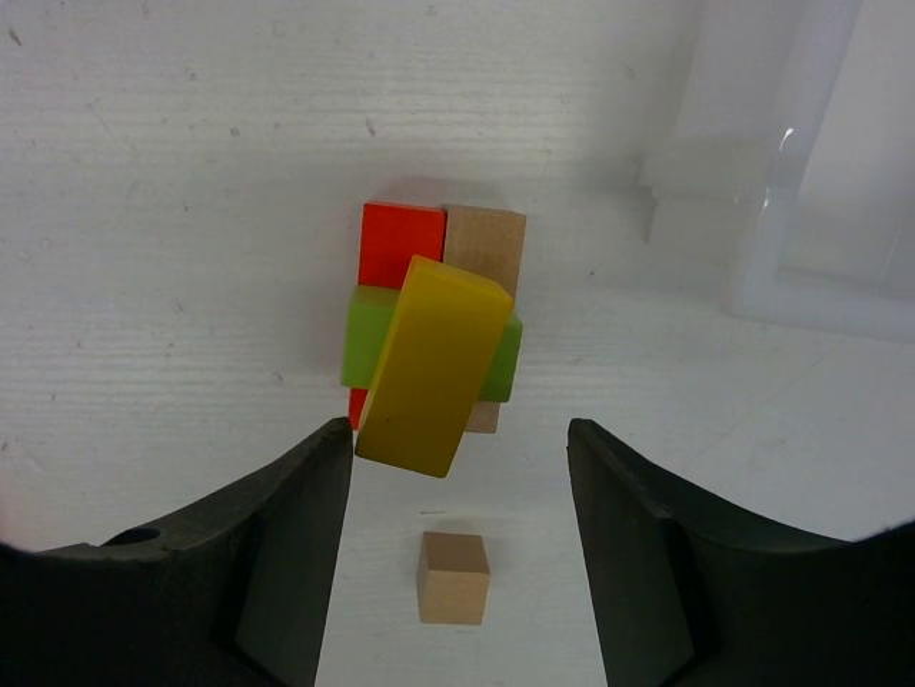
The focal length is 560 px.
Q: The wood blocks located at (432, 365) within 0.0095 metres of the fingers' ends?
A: No.
